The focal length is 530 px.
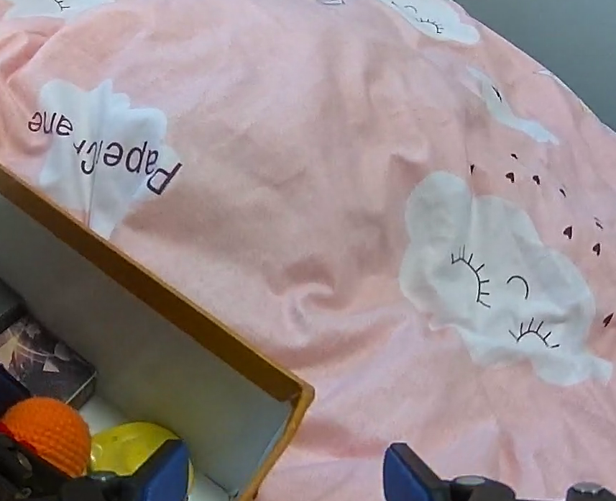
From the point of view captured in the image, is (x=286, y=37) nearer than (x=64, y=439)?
No

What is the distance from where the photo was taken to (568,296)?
429mm

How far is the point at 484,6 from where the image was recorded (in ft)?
5.13

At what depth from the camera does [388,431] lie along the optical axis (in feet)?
0.92

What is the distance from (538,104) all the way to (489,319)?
49.7cm

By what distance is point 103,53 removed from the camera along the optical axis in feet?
1.27

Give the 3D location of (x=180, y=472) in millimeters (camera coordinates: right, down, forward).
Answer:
(-30, 51, 116)

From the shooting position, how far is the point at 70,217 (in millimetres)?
209

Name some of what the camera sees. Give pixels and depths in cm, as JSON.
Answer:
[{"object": "pink blanket", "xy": [369, 165], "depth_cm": 39.2}]

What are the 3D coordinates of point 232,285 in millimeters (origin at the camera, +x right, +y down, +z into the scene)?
(-46, 21, 325)

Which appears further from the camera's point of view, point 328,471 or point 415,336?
point 415,336

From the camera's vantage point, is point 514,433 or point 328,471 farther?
point 514,433

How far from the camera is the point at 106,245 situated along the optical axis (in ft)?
0.67

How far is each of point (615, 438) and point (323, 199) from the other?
0.29m

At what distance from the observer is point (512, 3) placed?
1517mm

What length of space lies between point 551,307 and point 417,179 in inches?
6.31

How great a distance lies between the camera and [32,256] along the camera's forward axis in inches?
9.34

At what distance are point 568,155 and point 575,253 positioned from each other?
0.902ft
